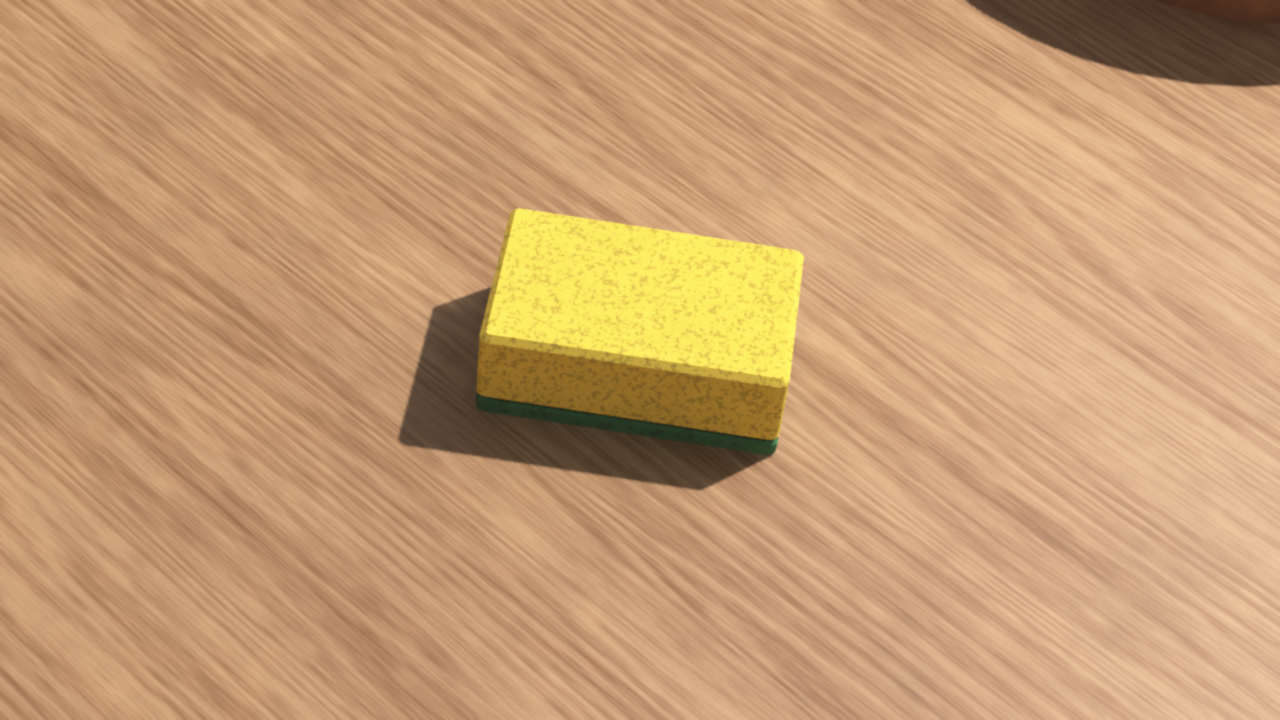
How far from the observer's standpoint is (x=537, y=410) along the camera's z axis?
758mm

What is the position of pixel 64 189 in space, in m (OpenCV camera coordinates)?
(-0.194, -0.057, 0.817)

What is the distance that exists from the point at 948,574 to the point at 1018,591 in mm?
21

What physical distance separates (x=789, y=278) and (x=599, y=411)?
0.244 feet

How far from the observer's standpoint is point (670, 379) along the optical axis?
0.741 m

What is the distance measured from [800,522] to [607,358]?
77 millimetres

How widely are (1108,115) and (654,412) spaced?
0.244 metres

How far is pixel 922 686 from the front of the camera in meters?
0.703

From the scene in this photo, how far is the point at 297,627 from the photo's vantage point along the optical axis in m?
0.698

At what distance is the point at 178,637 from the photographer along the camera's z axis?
0.692m

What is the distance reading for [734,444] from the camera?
0.758 m

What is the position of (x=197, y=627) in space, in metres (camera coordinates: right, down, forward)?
(-0.127, 0.077, 0.695)

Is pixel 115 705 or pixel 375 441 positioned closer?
pixel 115 705

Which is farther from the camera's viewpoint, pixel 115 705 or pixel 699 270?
pixel 699 270

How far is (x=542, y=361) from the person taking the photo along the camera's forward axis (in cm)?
74.3

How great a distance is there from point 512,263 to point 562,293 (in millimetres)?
20

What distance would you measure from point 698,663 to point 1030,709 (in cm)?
9.7

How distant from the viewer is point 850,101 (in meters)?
0.887

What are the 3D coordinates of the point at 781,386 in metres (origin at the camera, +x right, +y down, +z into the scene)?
(0.043, 0.008, 0.738)

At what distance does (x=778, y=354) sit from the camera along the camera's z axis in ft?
2.444
